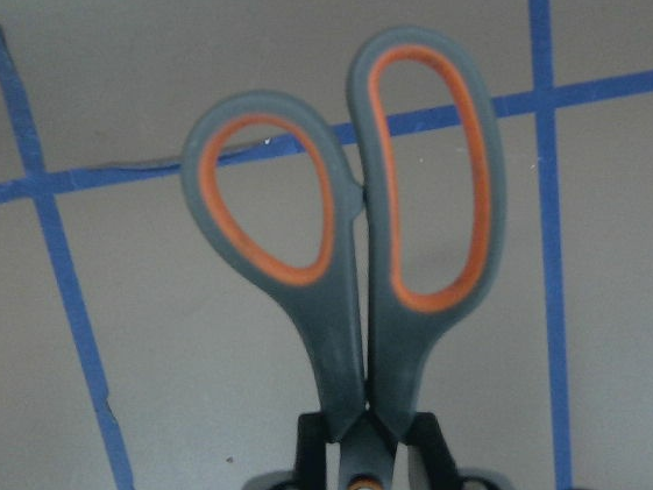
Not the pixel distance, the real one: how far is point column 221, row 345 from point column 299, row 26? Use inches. roughly 6.2 in
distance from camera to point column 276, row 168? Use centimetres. roughly 25.5 cm
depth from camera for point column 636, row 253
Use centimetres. roughly 27.8 cm
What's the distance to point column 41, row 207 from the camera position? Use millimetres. roughly 250 mm
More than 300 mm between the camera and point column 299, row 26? no
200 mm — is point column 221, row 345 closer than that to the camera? no
